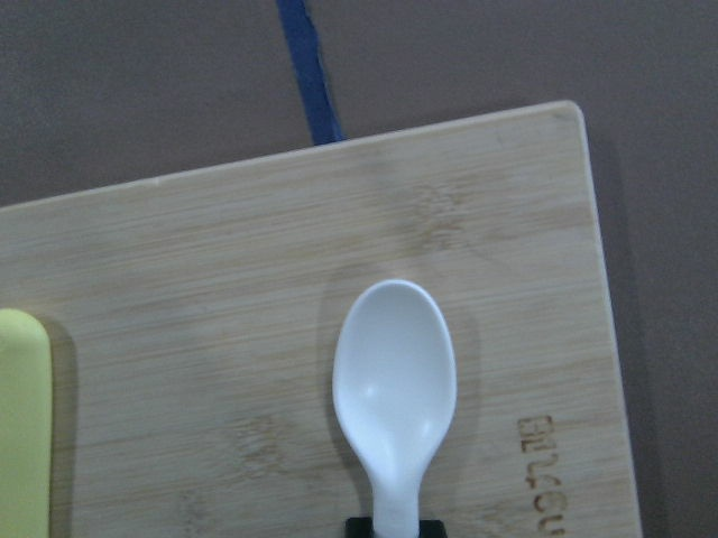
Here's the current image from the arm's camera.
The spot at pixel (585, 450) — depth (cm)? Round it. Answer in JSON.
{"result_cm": 15}

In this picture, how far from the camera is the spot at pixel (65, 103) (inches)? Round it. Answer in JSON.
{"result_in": 6}

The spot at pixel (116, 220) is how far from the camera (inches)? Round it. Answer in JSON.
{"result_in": 6}

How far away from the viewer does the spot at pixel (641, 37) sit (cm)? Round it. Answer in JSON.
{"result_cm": 16}

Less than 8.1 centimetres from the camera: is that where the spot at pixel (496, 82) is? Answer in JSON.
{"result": false}

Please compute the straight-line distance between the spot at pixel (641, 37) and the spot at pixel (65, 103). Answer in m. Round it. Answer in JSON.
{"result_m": 0.18}

